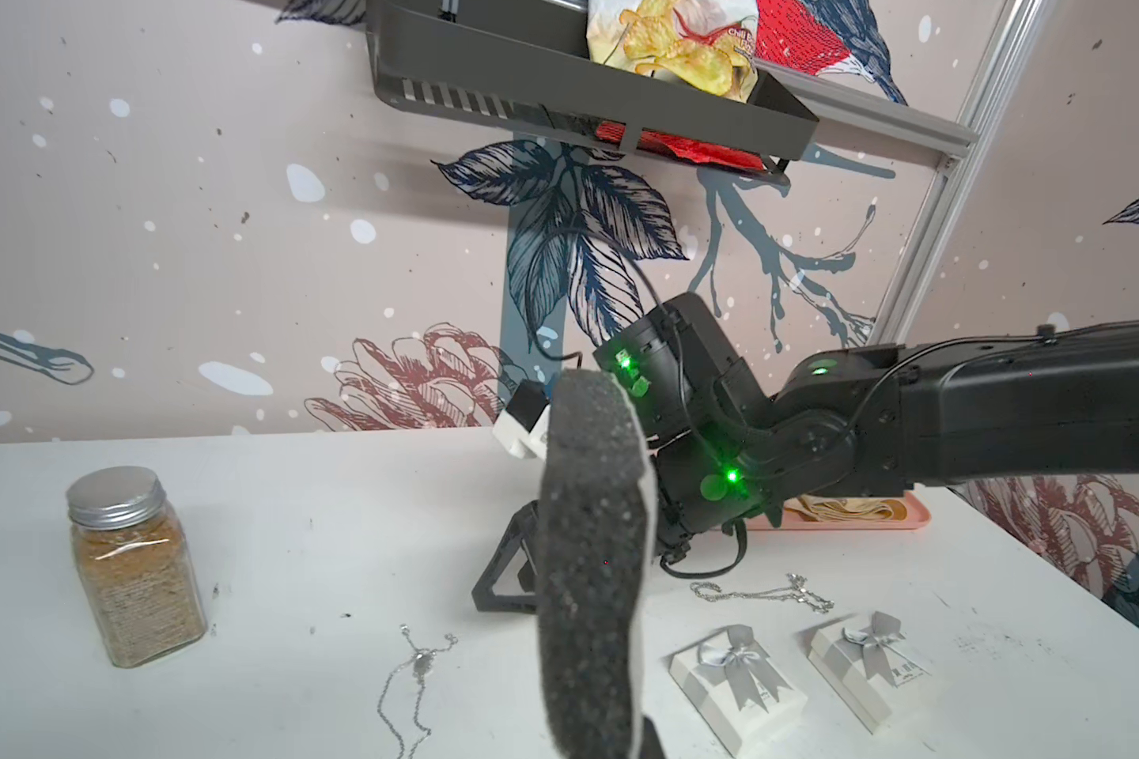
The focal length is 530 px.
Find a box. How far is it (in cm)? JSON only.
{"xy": [743, 696], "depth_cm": 39.0}
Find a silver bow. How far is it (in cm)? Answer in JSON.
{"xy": [880, 634], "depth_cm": 44.6}
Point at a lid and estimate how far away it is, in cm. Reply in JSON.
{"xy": [116, 496], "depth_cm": 30.7}
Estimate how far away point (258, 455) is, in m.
0.539
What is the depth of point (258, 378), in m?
0.570
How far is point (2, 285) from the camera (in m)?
0.453
